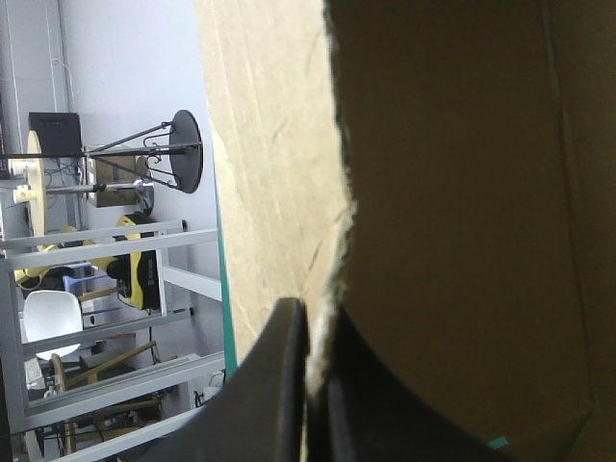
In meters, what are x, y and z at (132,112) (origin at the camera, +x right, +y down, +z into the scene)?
(-1.365, -0.759, 3.807)

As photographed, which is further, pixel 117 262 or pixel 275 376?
pixel 117 262

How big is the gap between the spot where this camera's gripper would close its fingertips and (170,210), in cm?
341.4

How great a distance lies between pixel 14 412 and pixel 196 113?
1.823 m

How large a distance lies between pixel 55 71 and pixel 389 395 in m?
5.865

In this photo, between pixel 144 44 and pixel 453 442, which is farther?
pixel 144 44

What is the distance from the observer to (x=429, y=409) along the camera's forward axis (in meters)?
0.070

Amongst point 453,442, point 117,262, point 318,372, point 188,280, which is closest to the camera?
point 453,442

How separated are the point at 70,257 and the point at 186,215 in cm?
131.4

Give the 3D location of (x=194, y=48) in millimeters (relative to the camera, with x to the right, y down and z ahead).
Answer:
(-658, -959, 2886)

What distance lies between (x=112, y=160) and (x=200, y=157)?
962mm

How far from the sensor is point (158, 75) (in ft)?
10.958

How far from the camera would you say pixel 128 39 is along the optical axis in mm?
3737

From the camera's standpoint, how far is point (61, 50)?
513.7cm

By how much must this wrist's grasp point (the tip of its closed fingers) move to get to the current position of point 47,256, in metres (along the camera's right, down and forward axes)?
(-0.995, 0.159, 1.743)

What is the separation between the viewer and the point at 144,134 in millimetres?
3427

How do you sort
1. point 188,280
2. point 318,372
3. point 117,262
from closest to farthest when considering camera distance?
1. point 318,372
2. point 188,280
3. point 117,262

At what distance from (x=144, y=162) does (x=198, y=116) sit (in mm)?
823

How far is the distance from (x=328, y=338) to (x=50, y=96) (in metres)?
5.818

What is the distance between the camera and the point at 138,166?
139.08 inches

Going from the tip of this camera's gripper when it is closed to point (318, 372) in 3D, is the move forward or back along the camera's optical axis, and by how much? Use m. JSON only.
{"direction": "back", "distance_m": 0.032}

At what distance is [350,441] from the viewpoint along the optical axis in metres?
0.062

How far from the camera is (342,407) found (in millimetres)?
71

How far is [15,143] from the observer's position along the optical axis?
16.459 ft

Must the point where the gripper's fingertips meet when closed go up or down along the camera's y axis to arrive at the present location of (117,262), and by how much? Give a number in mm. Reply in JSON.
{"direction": "down", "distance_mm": 382}

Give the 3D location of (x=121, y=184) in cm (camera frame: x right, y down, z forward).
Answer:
(-138.9, -17.6, 364.5)

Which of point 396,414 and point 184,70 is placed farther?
point 184,70
